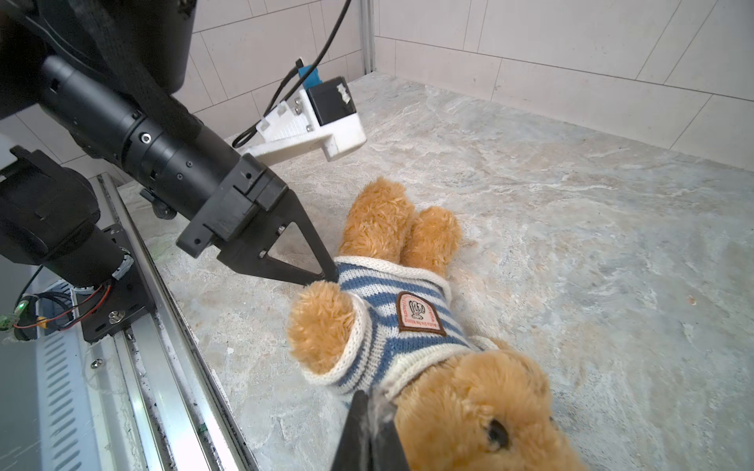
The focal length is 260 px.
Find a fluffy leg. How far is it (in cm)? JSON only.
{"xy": [381, 213], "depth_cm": 24.7}
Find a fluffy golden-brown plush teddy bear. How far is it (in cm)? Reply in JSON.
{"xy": [375, 329], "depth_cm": 16.1}
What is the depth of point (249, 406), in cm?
25.1
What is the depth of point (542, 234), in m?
0.349
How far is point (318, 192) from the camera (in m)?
0.447
